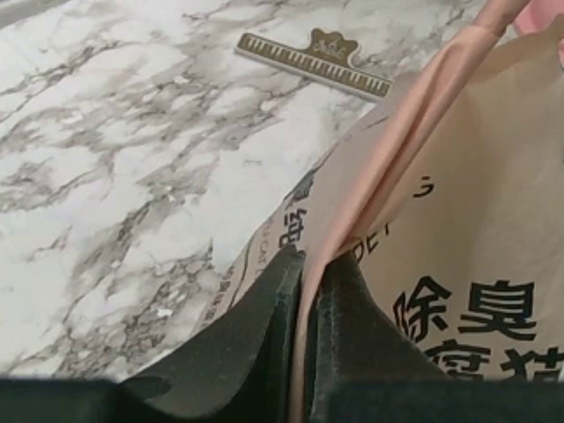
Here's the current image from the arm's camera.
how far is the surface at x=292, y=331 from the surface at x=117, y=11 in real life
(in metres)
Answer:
0.547 meters.
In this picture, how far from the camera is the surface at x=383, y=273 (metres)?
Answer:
0.174 meters.
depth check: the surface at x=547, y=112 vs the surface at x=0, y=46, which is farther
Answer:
The surface at x=0, y=46.
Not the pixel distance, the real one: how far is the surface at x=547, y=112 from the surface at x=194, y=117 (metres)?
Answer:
0.368 meters.
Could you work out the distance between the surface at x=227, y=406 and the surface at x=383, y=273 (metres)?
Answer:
0.113 meters.
